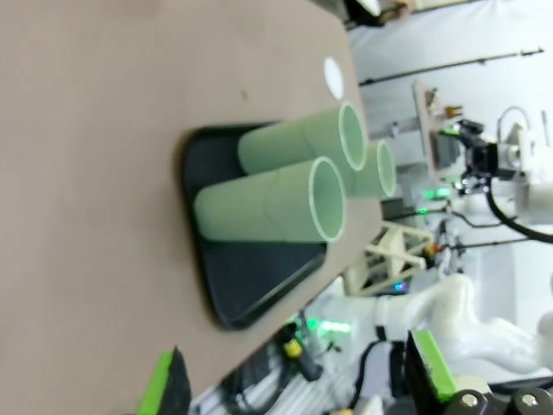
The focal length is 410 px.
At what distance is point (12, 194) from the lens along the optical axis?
28.6 centimetres

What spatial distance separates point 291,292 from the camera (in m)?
0.643

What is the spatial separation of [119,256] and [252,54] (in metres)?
0.401

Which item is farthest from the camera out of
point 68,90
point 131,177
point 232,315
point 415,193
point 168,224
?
point 415,193

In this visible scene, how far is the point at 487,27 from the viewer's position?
2.421 m

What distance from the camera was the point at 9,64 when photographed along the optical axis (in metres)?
0.283

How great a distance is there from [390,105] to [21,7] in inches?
107.58

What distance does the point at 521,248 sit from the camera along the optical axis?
8.015 feet

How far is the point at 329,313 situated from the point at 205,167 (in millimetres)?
665

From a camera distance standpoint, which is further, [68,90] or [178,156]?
[178,156]

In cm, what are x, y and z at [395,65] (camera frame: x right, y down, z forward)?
(85.8, -101.2, 274.1)

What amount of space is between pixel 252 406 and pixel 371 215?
55.1cm

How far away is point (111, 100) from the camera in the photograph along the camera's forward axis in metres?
0.383

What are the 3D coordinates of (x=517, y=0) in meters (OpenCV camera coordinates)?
(1.706, -1.437, 2.262)

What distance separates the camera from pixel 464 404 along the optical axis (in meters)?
0.092

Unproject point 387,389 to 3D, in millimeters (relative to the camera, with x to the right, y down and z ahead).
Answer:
(768, 1251, 2562)

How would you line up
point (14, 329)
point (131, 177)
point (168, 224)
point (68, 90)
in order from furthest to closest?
point (168, 224) → point (131, 177) → point (68, 90) → point (14, 329)

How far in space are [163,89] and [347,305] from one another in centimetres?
77.5

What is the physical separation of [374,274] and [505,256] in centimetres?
96.8

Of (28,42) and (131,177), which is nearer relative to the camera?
(28,42)

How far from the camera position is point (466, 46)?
2.520 m

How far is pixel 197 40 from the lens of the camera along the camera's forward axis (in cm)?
50.8

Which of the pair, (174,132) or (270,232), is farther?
(174,132)
